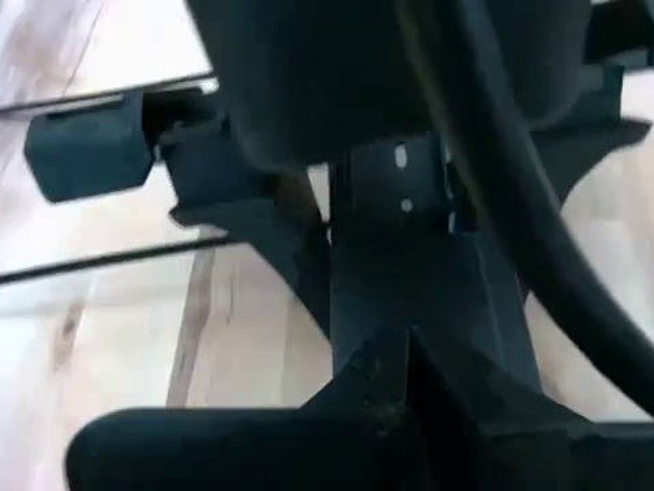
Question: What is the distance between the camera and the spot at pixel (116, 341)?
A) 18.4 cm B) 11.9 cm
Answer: A) 18.4 cm

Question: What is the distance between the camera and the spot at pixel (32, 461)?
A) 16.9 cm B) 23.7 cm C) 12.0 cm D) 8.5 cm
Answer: A) 16.9 cm

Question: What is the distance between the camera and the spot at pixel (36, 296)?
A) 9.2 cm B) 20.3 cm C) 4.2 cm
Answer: B) 20.3 cm

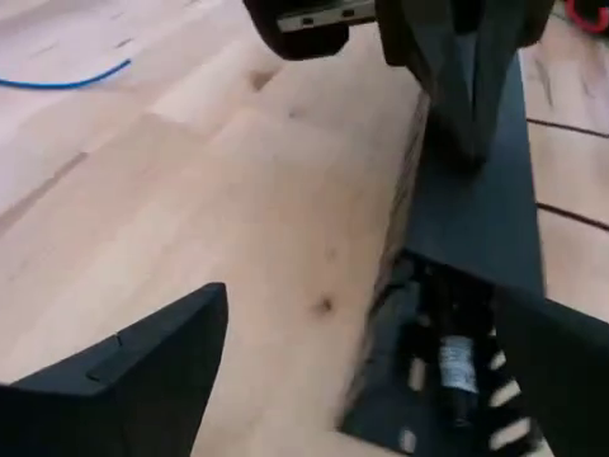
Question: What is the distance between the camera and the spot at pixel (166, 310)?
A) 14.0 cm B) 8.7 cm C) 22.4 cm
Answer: B) 8.7 cm

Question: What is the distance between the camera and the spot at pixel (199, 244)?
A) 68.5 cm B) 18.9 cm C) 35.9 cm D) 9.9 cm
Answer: B) 18.9 cm

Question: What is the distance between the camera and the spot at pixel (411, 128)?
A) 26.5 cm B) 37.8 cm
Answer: A) 26.5 cm

